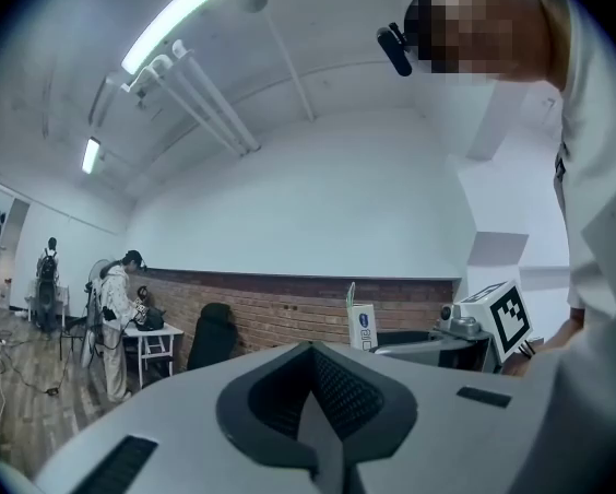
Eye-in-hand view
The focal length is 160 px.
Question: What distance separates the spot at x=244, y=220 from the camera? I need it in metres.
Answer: Around 1.416 metres.

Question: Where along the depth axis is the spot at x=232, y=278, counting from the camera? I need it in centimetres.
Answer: About 144.3 centimetres from the camera.

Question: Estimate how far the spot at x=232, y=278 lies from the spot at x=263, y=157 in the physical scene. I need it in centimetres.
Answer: 127.4 centimetres

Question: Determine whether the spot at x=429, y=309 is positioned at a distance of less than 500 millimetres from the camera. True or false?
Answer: false

